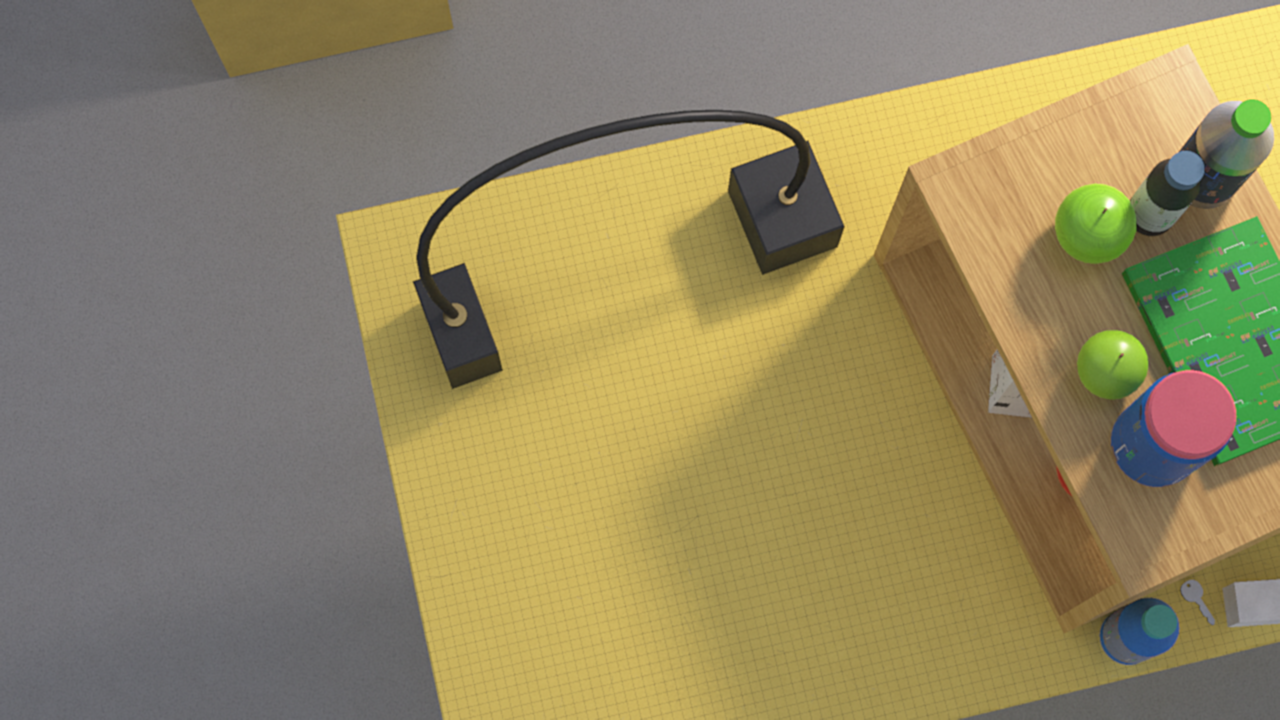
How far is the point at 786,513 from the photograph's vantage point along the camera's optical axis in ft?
6.841

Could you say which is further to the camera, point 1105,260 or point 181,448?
point 181,448

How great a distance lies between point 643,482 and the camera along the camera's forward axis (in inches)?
82.36

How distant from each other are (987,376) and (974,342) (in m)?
0.037

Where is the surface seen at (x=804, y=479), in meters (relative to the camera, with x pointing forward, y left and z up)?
(2.093, -0.165, -0.120)

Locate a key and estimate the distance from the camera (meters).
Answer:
(1195, 597), 2.064 meters

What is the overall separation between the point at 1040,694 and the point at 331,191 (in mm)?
1309

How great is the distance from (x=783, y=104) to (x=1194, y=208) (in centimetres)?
112.2

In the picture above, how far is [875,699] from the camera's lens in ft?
6.699

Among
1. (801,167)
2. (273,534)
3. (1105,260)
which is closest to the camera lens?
(1105,260)

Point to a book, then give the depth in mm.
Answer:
(1220,322), 1830 mm

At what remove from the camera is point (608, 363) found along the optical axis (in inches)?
83.50

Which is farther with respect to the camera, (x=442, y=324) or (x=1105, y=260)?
(x=442, y=324)

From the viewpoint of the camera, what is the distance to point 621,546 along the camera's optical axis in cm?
207.6

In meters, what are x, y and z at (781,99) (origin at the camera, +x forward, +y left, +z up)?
(2.934, -0.198, 0.365)

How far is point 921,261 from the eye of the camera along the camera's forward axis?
6.992 ft

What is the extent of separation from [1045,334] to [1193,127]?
24.1 centimetres

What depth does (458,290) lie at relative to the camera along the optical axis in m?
2.054

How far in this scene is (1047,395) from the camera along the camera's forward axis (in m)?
1.831
